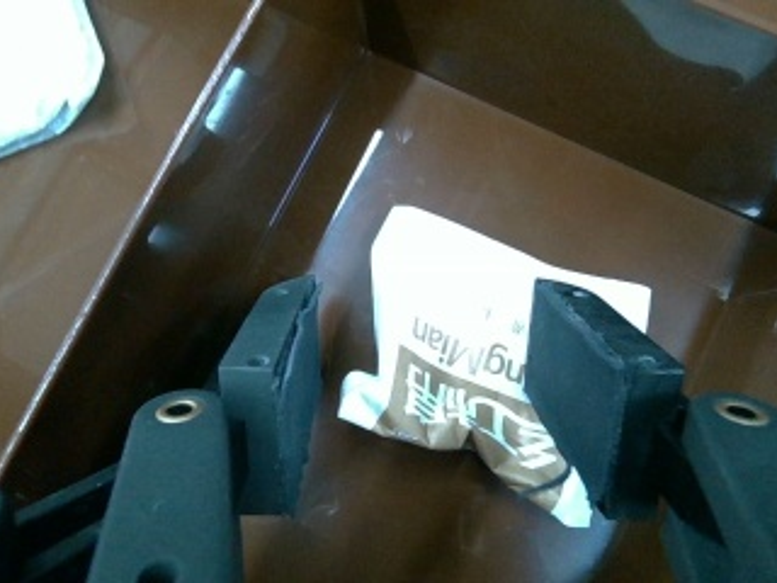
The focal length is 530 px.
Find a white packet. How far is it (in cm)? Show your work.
Position in the image: (445, 402)
Endpoints: (459, 447), (524, 256)
Apparent size = sqrt((524 - 459)^2 + (447 - 256)^2) = 202 px
Real size ≈ 4.2 cm
Depth = focal length * real size / apparent size = 530 * 4.2 / 202 = 11.0 cm
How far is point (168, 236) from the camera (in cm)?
8.2
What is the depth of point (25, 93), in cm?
12.0
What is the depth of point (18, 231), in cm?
12.4
